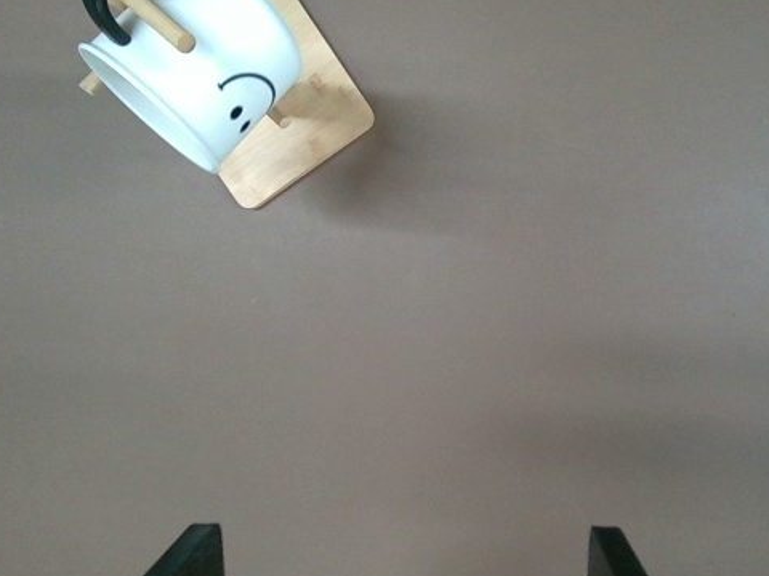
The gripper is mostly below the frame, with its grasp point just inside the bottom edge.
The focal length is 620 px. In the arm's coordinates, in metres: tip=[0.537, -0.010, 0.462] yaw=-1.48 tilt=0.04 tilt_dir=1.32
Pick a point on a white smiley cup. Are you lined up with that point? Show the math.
White smiley cup: at (201, 98)
Going straight down, the gripper lands at: (454, 352)
Gap right in the image ≈ -0.124 m
Gap up in the image ≈ 0.173 m
Image right, in the arm's axes = (cos(yaw), sin(yaw)) = (cos(-1.48), sin(-1.48)) = (0.091, -0.996)
Image up, in the arm's axes = (-sin(yaw), cos(yaw)) = (0.996, 0.091)
Move = gap right × image right + gap up × image up = -0.124 × (0.091, -0.996) + 0.173 × (0.996, 0.091) = (0.161, 0.139) m
Target = tip + move = (0.537, -0.010) + (0.161, 0.139) = (0.698, 0.129) m
Length of the move = √(0.161² + 0.139²) = 0.213 m
Lined up (within 0.02 m)? 0.213 ≥ 0.02, so no
